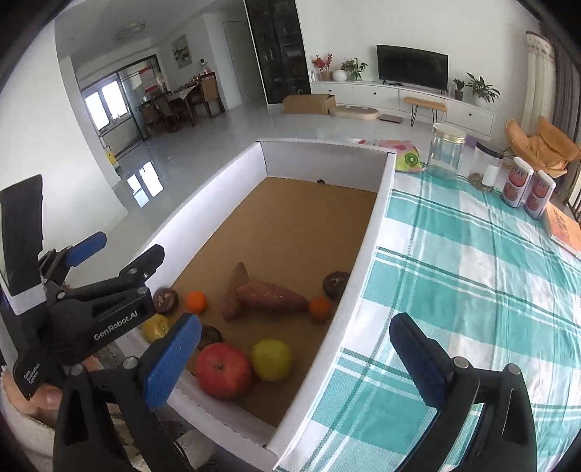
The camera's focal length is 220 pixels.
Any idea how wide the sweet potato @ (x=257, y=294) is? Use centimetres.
Roughly 3.4 centimetres

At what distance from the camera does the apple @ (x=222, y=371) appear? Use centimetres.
Roughly 20.6 centimetres

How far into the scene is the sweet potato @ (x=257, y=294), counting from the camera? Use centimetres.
Roughly 28.4 centimetres

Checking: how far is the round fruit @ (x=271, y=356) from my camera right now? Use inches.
Roughly 8.8 inches

